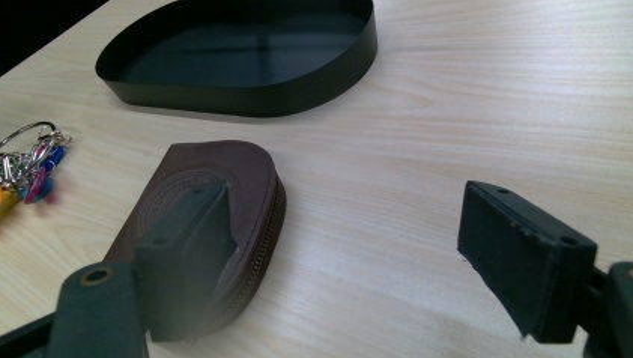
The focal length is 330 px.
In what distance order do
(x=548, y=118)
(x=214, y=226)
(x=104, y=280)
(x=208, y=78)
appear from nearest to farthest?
(x=104, y=280), (x=214, y=226), (x=548, y=118), (x=208, y=78)

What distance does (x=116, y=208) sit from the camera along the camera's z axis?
0.768ft

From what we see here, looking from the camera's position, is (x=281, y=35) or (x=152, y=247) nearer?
(x=152, y=247)

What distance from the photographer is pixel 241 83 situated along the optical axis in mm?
291

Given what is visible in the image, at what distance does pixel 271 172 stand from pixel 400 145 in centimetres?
8.2

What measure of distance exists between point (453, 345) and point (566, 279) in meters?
0.086

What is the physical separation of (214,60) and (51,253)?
0.216 m

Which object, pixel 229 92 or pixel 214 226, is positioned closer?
pixel 214 226

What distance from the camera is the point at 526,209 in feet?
0.248

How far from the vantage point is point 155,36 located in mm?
394

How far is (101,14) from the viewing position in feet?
1.740

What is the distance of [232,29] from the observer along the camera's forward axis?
364 mm

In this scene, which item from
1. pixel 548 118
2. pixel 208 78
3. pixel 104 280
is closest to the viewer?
pixel 104 280

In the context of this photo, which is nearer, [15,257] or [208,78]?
[15,257]

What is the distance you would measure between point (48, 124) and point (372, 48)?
1.101 ft

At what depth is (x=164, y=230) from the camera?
73 millimetres

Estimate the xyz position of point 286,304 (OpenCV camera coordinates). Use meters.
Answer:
(-0.015, 0.062, 0.161)

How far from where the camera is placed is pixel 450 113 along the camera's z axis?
209 mm

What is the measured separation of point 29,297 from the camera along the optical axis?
20.4cm

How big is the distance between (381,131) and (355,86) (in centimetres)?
5.4

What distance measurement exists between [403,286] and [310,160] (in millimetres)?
99

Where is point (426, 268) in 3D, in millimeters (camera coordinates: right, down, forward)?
(52, 42, 155)

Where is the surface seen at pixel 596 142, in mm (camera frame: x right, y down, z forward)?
(148, -20, 171)
